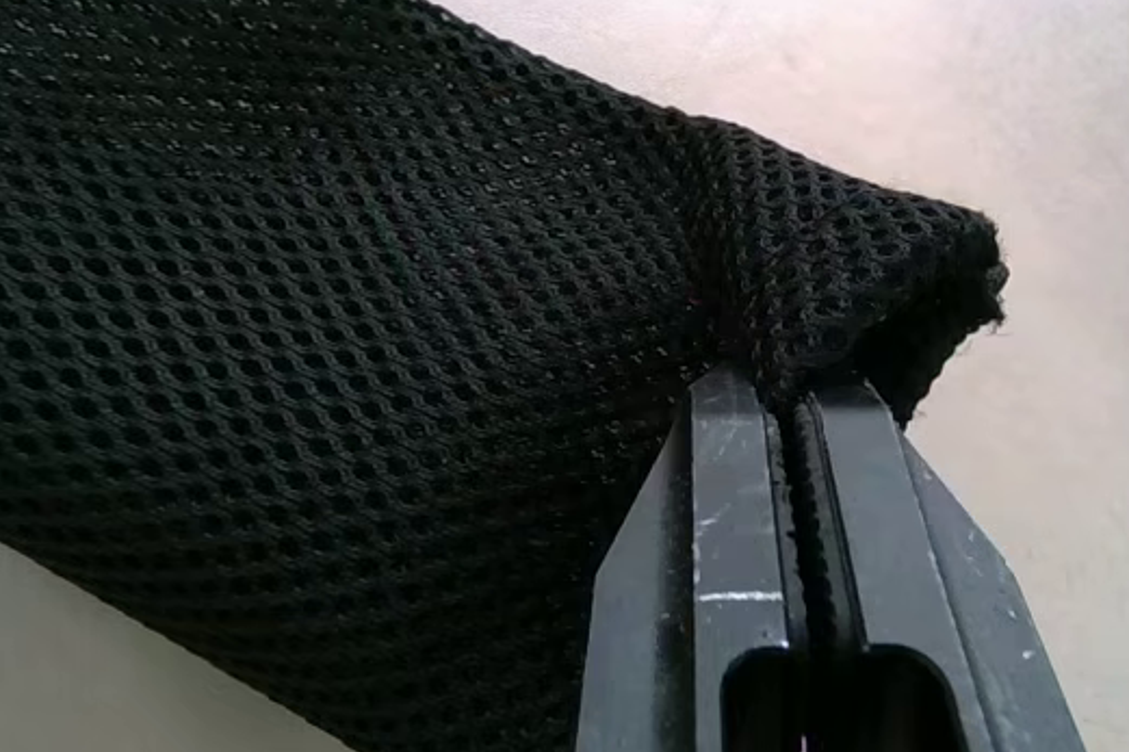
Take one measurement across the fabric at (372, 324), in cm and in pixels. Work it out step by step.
Physical size ≈ 8.1 cm
Opposite edges: (201, 654), (517, 48)
Apparent size = √((517 − 201)² + (654 − 48)²) = 683 px
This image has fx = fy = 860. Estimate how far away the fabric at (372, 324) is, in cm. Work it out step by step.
Depth = focal length × physical size ÷ apparent size = 860 × 8.1 ÷ 683 = 10.2 cm
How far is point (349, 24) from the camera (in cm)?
10.8
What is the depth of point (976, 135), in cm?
19.2
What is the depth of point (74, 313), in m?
0.088
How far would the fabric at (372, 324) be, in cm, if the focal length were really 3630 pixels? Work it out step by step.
Depth = focal length × physical size ÷ apparent size = 3630 × 8.1 ÷ 683 = 43.0 cm
